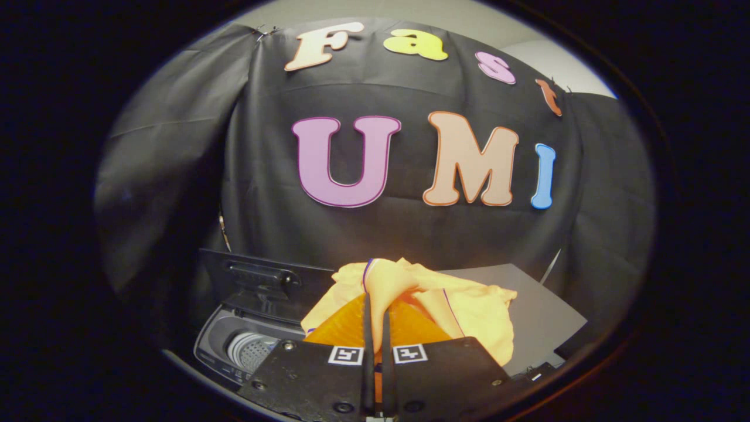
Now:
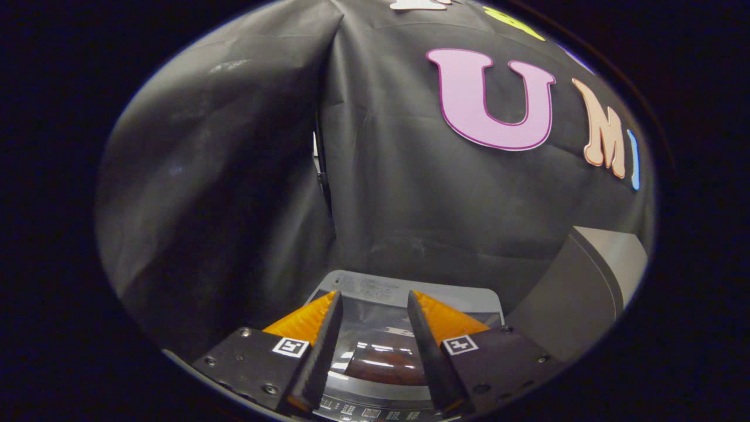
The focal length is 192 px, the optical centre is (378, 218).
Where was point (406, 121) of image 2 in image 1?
[276, 190]
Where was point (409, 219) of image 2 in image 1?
[286, 261]
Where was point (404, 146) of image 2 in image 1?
[275, 208]
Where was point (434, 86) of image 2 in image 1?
[295, 157]
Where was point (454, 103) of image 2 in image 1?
[307, 172]
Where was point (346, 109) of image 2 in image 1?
[233, 186]
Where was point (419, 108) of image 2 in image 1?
[284, 179]
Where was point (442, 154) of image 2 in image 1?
[300, 214]
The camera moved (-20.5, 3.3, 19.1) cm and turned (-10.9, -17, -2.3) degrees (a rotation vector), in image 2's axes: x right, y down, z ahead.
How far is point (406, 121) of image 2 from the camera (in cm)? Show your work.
Same point in image 1: (276, 190)
Lens distortion: too large to triangulate
Estimated depth ≈ 36.9 cm
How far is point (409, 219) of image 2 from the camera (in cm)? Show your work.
Same point in image 1: (286, 261)
Lens distortion: too large to triangulate
Estimated depth ≈ 46.9 cm
